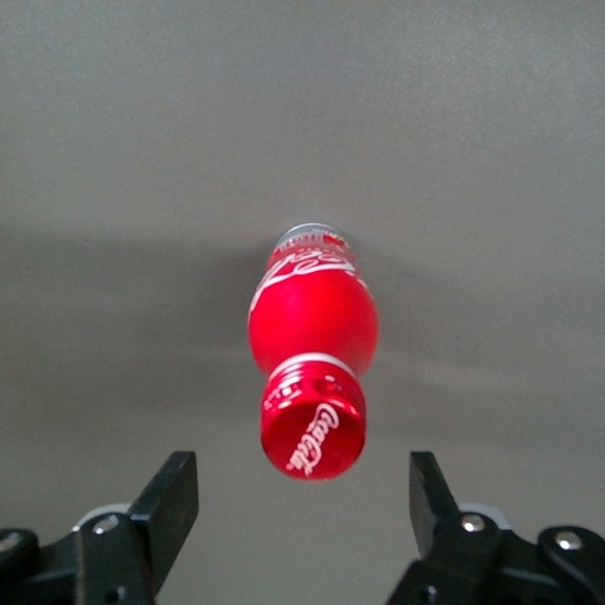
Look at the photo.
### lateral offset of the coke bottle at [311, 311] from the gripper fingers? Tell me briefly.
Close to 0.5 cm to the right.

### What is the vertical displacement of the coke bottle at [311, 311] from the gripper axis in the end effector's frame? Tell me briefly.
I'd say 5.0 cm up.

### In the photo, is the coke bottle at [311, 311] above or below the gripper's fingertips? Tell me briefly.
In the photo, the coke bottle at [311, 311] is above the gripper's fingertips.

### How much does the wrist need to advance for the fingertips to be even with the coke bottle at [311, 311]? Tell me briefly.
Around 0.8 cm forward.

